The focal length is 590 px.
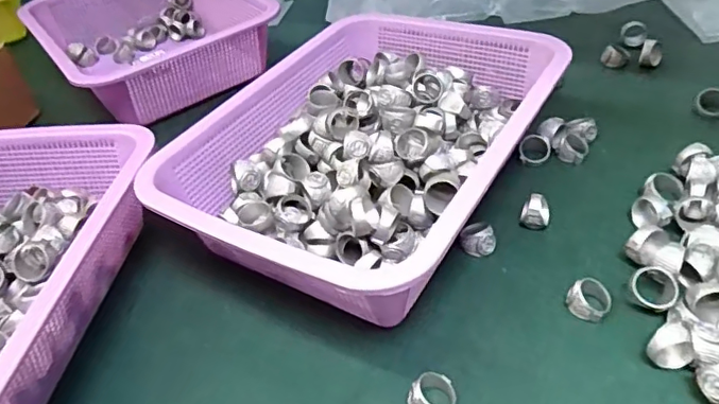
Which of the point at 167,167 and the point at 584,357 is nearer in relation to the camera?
the point at 584,357

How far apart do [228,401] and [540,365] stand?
0.594ft

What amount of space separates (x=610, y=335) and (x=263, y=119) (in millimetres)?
299

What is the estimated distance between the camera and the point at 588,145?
490mm

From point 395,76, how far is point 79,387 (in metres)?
0.331

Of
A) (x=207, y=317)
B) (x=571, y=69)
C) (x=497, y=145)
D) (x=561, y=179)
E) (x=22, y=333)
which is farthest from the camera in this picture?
(x=571, y=69)

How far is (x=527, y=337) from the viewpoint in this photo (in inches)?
14.40

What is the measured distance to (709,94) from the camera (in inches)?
19.66

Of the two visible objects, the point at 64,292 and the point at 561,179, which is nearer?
the point at 64,292

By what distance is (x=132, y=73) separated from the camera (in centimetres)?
53.4

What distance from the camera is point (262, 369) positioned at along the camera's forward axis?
377mm

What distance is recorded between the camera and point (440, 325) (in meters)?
0.383

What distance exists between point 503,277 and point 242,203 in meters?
0.192

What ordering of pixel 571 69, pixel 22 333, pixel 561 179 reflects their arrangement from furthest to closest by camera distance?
1. pixel 571 69
2. pixel 561 179
3. pixel 22 333

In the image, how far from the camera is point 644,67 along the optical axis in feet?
1.873

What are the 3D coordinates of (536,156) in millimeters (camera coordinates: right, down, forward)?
(145, -38, 484)

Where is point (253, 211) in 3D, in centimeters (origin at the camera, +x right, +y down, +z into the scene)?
(-7.8, 0.6, 43.7)

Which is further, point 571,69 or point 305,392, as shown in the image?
point 571,69

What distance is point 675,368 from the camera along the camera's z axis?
33.5 centimetres

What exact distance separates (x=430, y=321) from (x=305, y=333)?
3.25 inches

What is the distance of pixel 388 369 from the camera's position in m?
0.366

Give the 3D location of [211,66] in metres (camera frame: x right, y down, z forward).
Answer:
(-0.153, -0.142, 0.604)

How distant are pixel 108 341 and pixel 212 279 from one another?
8.2cm
